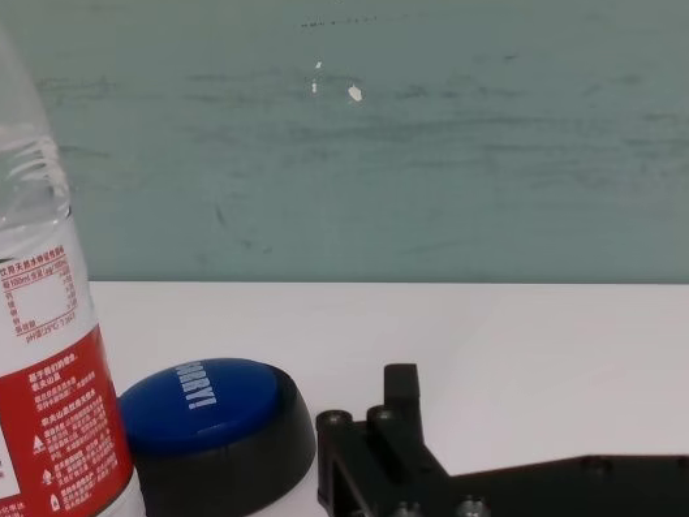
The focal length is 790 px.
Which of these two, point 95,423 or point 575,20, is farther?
point 575,20

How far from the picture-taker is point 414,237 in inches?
19.83

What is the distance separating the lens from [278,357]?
429 millimetres

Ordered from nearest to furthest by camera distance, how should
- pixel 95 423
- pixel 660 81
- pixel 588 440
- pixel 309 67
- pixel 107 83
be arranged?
pixel 95 423, pixel 588 440, pixel 660 81, pixel 309 67, pixel 107 83

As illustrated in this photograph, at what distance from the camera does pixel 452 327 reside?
44.0 centimetres

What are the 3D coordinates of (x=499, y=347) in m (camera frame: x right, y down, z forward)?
(0.081, 0.046, 0.410)

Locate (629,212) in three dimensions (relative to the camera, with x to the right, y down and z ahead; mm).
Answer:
(168, -27, 459)

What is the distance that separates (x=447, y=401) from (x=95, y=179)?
1.054 ft

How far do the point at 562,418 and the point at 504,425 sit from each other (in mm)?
25

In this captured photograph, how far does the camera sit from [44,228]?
0.727ft

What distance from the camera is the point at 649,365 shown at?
1.223ft

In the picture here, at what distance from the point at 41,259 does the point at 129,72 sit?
33.3 cm

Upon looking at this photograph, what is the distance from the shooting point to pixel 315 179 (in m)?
0.510

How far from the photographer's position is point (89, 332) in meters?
0.240

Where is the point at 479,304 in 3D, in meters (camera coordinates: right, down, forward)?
(0.081, 0.027, 0.466)

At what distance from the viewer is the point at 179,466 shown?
287 millimetres

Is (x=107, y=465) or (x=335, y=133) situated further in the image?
(x=335, y=133)

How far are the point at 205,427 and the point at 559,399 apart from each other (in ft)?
0.527

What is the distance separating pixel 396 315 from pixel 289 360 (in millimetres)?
76

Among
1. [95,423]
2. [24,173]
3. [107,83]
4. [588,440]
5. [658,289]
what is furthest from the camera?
[107,83]

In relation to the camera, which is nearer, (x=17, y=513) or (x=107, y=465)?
(x=17, y=513)

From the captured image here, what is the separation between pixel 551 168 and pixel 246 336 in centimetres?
20.5

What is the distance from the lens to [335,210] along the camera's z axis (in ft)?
1.687
